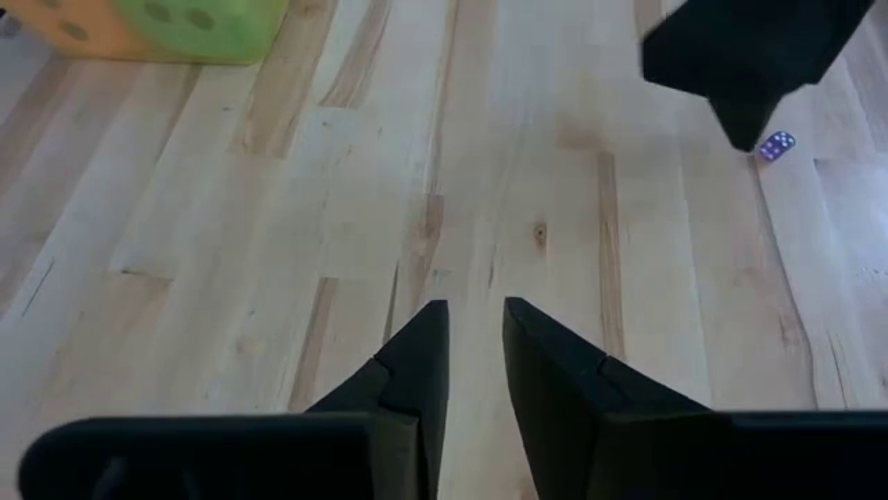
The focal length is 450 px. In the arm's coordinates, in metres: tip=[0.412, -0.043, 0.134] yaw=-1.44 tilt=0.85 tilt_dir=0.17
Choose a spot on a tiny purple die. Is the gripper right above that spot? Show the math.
Tiny purple die: at (779, 145)
Going straight down, the gripper lands at: (474, 413)
Error right in the picture ≈ 0.203 m
Error up in the picture ≈ 0.161 m
Picture right, in the arm's axes = (cos(yaw), sin(yaw)) = (cos(-1.44), sin(-1.44)) = (0.130, -0.991)
Picture up, in the arm's axes = (-sin(yaw), cos(yaw)) = (0.991, 0.130)
Move = error right × picture right + error up × picture up = 0.203 × (0.130, -0.991) + 0.161 × (0.991, 0.130) = (0.186, -0.180) m
Goal = tip + move = (0.412, -0.043) + (0.186, -0.180) = (0.598, -0.223) m
Distance to move = √(0.186² + (-0.180)²) = 0.259 m
Lined up (within 0.02 m)? 0.259 ≥ 0.02, so no
